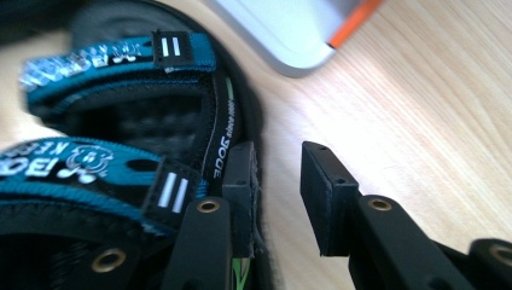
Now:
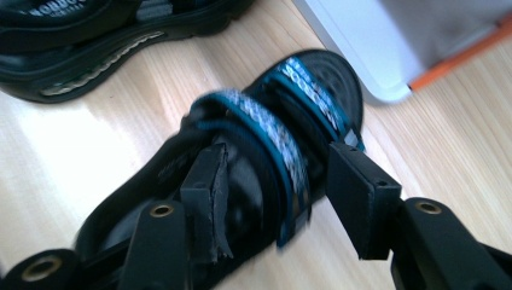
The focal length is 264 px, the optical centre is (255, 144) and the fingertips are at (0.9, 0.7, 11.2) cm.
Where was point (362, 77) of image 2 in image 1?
[272, 49]
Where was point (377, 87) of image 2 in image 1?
[292, 55]
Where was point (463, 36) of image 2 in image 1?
out of view
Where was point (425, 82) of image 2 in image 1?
[348, 34]
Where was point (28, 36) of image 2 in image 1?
out of view
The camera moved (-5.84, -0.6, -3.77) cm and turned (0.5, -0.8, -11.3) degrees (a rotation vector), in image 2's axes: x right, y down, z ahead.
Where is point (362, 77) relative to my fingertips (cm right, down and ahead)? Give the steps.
Match in image 1: (272, 49)
Lens distortion: small
Corrected for the turn = (272, 49) rotated by (-0.5, 0.8, 11.3) degrees = (294, 57)
Shift in x = 294 − 362 = -68 px
Pixels from centre = 294 − 255 = 39 px
Depth = (focal length × move right − pixels from centre × move ahead) ÷ shift = (264 × (-5.84) − 39 × (-3.77)) ÷ (-68) = (-1541.76 − (-147.03)) ÷ (-68) = -1394.73 ÷ (-68) = 20.5 cm
Right of the camera = (x − centre x) × depth ÷ focal length = (362 − 255) × 20.5 ÷ 264 = 8.3 cm
Down from the camera = (y − centre y) × depth ÷ focal length = (77 − 144) × 20.5 ÷ 264 = -5.2 cm
Offset = (right, down, depth) − fingertips = (8.3, -5.2, 20.5) − (0.9, 0.7, 11.2) = (7.4, -5.9, 9.3) cm
Between the fingers? no
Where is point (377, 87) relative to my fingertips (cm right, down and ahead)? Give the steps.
Match in image 1: (292, 55)
Lens distortion: small
Corrected for the turn = (292, 55) rotated by (-0.5, 0.8, 11.3) degrees = (312, 67)
Shift in x = 312 − 377 = -65 px
Pixels from centre = 312 − 255 = 57 px
Depth = (focal length × move right − pixels from centre × move ahead) ÷ shift = (264 × (-5.84) − 57 × (-3.77)) ÷ (-65) = (-1541.76 − (-214.89)) ÷ (-65) = -1326.87 ÷ (-65) = 20.4 cm
Right of the camera = (x − centre x) × depth ÷ focal length = (377 − 255) × 20.4 ÷ 264 = 9.4 cm
Down from the camera = (y − centre y) × depth ÷ focal length = (87 − 144) × 20.4 ÷ 264 = -4.4 cm
Offset = (right, down, depth) − fingertips = (9.4, -4.4, 20.4) − (0.9, 0.7, 11.2) = (8.5, -5.1, 9.2) cm
Between the fingers? no
